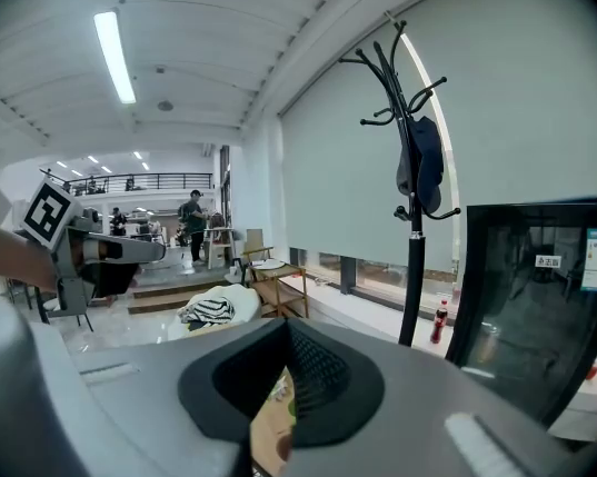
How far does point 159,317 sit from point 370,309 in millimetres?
2171

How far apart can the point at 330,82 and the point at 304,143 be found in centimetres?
63.6

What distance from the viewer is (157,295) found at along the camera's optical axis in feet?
5.922

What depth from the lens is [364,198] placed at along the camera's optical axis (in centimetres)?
110.7

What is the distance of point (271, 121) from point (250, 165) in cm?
73.4

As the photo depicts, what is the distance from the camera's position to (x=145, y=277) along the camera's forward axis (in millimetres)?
2210

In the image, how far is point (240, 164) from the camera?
2769mm

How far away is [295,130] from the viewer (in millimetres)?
1678

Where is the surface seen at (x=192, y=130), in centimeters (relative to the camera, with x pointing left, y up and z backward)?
(169.4, 174.5, -213.8)

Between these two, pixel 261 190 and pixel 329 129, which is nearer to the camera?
pixel 329 129

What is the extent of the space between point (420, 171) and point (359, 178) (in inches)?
31.20

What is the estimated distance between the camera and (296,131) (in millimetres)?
1661

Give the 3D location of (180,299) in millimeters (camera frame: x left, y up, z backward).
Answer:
(1467, -778, -1771)

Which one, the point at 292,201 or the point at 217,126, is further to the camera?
the point at 217,126

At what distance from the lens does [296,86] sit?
145.4 centimetres

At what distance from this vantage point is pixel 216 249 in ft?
9.022

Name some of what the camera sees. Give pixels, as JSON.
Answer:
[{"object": "table", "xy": [271, 424]}]

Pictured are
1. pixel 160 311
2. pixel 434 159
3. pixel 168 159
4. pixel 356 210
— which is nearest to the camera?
pixel 434 159
